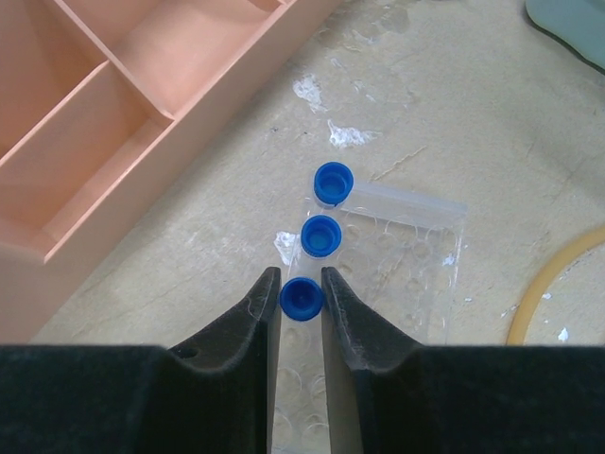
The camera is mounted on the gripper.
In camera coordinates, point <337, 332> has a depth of 8.8 cm.
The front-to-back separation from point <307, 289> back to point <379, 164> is 10.4 cm.
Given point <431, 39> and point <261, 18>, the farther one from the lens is point <431, 39>.
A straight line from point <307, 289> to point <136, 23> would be 17.1 cm long.
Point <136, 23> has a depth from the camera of 20.8 cm.
